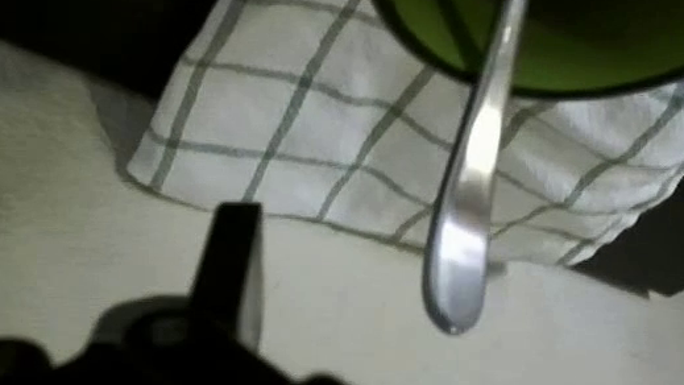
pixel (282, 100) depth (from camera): 35.5 centimeters
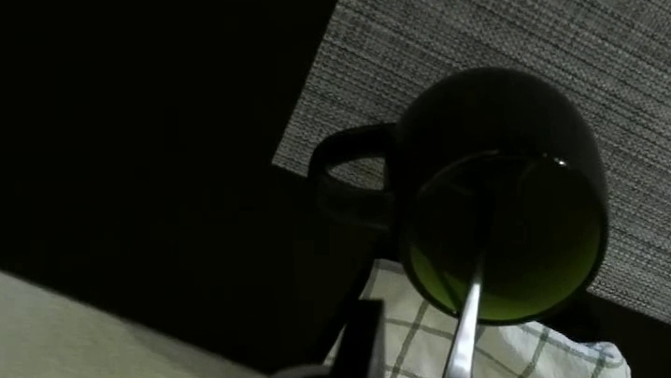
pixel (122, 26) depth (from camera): 36.2 centimeters
